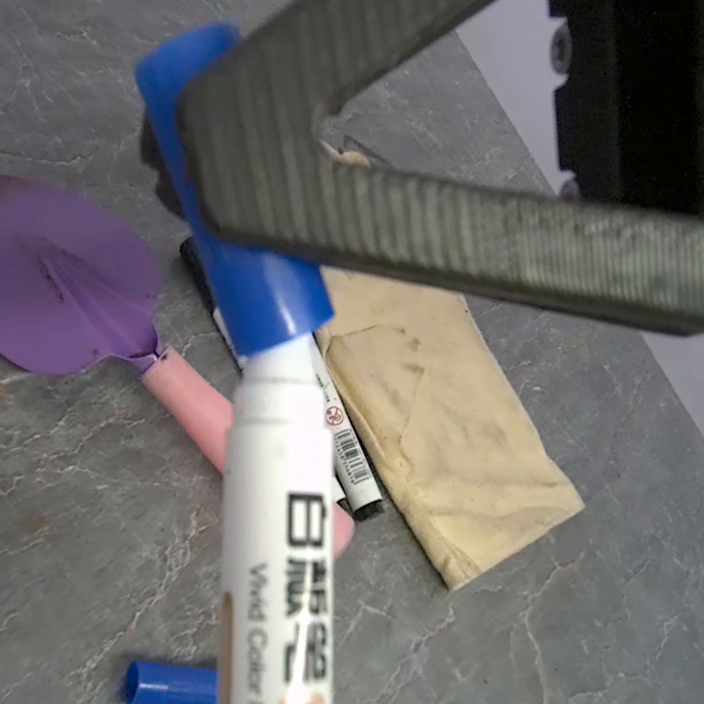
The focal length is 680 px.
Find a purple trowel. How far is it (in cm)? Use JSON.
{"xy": [44, 275], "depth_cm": 24.7}
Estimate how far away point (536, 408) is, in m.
0.422
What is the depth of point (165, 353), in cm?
25.3
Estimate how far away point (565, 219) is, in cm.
6.9
